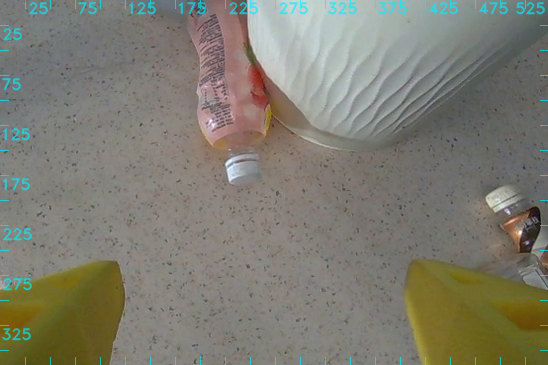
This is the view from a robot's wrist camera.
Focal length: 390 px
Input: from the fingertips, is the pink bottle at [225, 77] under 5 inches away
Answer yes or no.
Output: No
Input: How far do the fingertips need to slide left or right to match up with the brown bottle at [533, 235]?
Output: 9.7 inches to the right
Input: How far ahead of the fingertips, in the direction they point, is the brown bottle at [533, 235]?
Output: 8.0 inches
